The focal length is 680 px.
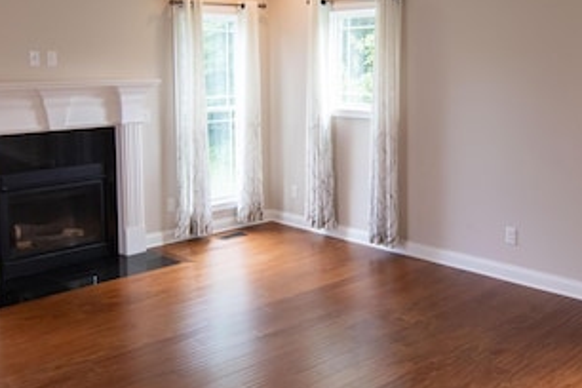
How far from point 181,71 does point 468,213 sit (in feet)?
8.89

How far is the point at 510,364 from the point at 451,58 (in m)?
2.42

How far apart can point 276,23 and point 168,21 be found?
3.86 feet

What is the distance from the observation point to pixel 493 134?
5.00 metres

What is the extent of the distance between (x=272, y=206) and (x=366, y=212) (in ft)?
3.96

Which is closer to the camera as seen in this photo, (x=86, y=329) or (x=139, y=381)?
(x=139, y=381)

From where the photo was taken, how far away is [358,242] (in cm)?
611

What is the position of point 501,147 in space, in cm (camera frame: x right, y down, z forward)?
(156, -35, 498)

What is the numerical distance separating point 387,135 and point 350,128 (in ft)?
1.88

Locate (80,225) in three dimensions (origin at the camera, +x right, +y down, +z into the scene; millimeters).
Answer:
(-1719, 243, 5680)

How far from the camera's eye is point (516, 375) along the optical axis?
362 centimetres

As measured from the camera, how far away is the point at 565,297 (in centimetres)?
473

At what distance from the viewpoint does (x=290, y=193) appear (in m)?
6.75

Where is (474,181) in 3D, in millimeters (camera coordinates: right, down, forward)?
(1416, -102, 5191)

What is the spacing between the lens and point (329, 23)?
6016 millimetres

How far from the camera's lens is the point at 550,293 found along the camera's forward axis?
480 centimetres

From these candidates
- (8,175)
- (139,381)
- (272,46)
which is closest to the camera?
(139,381)

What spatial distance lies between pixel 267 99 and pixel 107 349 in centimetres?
333

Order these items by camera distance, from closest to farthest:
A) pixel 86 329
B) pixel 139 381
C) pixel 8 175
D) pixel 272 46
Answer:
1. pixel 139 381
2. pixel 86 329
3. pixel 8 175
4. pixel 272 46

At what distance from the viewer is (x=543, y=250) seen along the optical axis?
4.87 meters

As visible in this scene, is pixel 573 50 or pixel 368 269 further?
pixel 368 269

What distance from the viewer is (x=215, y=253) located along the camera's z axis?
5.81 metres
